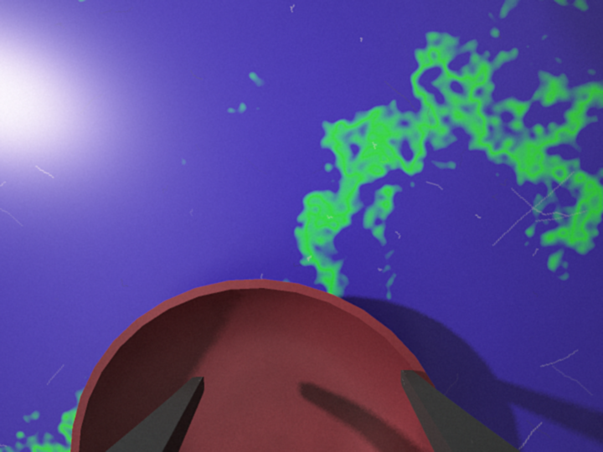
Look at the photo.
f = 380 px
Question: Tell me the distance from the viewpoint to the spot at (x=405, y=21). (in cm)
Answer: Close to 14.1 centimeters.

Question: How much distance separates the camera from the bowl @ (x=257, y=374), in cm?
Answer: That's 14.8 centimeters.

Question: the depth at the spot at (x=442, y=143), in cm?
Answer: The camera is 14.3 centimeters from the spot at (x=442, y=143).

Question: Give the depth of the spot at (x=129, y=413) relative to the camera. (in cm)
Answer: Somewhere near 14.2 centimeters.

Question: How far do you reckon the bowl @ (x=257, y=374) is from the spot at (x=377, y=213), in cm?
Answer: Approximately 7.9 centimeters.

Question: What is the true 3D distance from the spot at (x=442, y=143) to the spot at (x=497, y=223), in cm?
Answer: Approximately 3.7 centimeters.

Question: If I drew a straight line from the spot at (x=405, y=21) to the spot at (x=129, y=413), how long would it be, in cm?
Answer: Close to 18.0 centimeters.

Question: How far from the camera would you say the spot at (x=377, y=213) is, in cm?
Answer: Looks like 14.6 centimeters.

